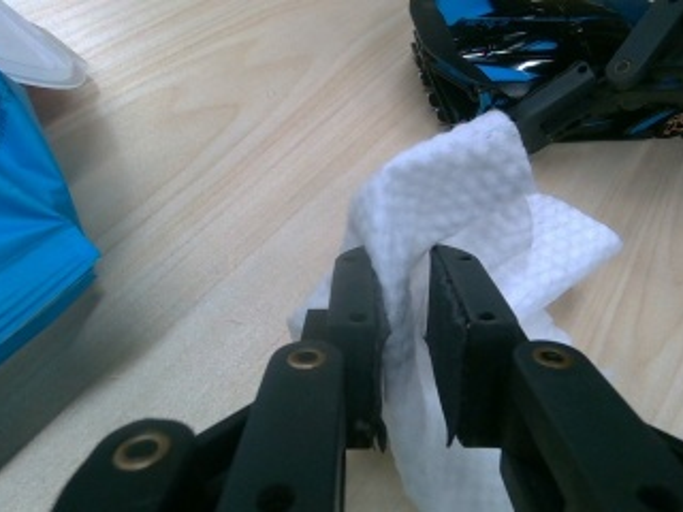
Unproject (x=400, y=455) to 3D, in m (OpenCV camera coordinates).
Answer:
(0.012, 0.042, 0.096)

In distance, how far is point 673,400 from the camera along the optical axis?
0.476 ft

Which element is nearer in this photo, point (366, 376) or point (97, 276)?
point (366, 376)

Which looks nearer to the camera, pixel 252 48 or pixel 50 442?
pixel 50 442

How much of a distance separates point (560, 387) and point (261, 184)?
122 mm

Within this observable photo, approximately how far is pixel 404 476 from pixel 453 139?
0.08 metres

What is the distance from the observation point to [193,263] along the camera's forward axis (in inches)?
5.60

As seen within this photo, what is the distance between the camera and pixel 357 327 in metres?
0.07

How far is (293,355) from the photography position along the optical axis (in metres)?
0.07

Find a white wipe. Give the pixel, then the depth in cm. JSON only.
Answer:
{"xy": [462, 193], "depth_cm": 10.8}

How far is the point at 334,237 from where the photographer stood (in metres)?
0.15

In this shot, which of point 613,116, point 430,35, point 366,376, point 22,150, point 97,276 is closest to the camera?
point 366,376

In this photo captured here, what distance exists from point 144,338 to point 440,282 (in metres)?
0.09

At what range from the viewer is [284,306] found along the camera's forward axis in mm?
140

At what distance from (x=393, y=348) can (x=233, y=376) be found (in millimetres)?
55

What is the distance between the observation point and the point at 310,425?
57 millimetres

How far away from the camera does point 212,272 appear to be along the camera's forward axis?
142 millimetres

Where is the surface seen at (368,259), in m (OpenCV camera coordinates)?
(0.006, 0.001, 0.099)
